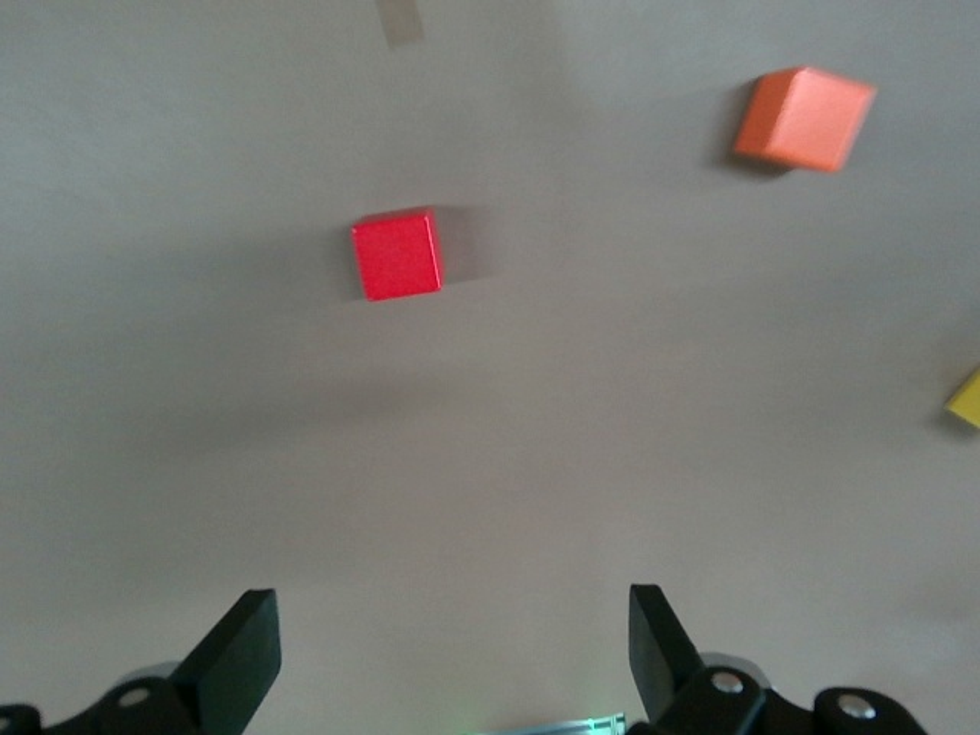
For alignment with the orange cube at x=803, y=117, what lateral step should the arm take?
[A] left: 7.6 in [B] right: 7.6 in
B
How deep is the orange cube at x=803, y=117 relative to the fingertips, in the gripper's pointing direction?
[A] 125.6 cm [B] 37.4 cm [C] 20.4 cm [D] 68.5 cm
C
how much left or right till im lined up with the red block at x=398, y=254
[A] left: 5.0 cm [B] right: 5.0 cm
A
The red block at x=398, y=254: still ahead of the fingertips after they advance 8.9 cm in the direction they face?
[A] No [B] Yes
B
